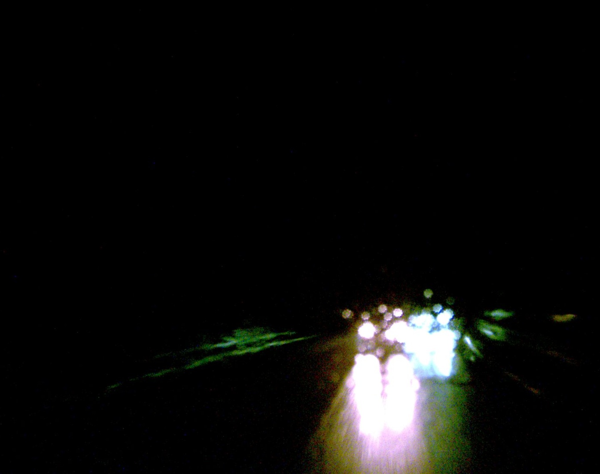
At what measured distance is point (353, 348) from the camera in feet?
47.4

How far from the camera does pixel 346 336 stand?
20700 mm

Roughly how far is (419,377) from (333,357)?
3970mm

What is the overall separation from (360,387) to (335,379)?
617 mm

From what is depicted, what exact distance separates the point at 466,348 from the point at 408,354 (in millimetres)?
2470

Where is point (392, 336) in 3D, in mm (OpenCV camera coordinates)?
(3502, 3740, 14528)

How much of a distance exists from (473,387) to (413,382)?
4.51ft

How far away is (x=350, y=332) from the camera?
82.1 ft

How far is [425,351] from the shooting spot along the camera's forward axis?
13772mm

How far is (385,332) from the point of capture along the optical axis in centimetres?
1473

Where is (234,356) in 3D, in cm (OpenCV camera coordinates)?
(-229, 407, 1362)

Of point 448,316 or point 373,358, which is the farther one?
point 448,316

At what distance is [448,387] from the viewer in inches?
300

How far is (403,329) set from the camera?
14.8 metres

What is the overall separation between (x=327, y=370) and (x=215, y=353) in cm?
600

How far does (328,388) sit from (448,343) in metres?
10.1

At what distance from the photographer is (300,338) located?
65.8 feet

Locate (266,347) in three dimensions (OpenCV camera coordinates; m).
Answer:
(-1.41, 4.48, 16.07)

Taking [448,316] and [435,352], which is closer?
[435,352]

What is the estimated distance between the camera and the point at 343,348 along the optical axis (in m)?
14.9
